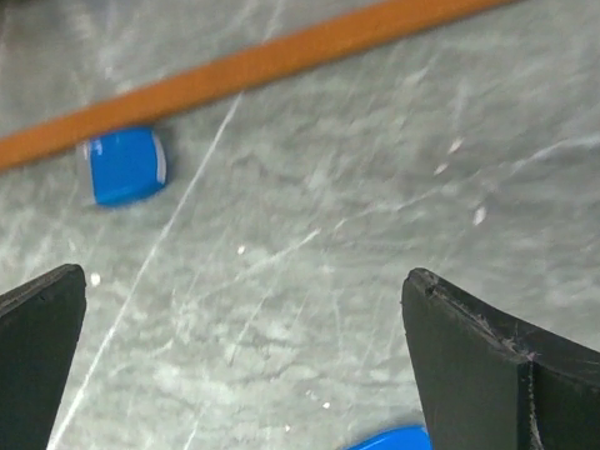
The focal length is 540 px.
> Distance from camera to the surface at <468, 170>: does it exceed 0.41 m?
No
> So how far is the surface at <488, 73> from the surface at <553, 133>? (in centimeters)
~4.6 cm
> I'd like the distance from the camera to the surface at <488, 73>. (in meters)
~0.292 m
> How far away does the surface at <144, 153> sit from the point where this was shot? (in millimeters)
~316 mm
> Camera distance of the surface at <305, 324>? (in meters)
~0.293 m
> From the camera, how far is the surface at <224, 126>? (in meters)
~0.326 m
